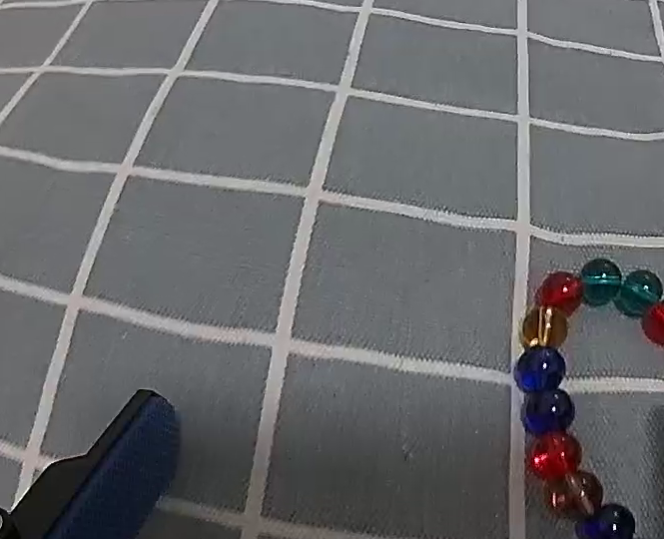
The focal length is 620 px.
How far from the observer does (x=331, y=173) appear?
5.77 inches

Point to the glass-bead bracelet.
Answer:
(585, 424)

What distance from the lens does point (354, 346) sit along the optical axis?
0.405ft

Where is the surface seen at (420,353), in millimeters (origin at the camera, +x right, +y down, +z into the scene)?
(18, 17, 122)

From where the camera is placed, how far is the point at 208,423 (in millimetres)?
116

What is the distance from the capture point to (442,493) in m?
0.108

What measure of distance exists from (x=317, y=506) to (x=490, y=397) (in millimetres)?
40

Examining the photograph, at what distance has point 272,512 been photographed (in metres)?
0.107

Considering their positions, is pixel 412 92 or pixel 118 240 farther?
pixel 412 92

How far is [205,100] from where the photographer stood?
0.160 metres

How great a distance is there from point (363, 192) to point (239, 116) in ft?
0.135

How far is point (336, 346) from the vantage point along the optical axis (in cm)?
12.4

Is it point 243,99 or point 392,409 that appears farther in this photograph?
point 243,99

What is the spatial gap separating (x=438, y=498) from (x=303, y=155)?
8.6 centimetres

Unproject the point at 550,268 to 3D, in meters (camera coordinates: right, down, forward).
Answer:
(0.049, 0.000, 0.131)

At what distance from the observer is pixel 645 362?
117 mm

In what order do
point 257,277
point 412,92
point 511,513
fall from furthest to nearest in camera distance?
1. point 412,92
2. point 257,277
3. point 511,513

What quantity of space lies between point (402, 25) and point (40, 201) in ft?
0.381
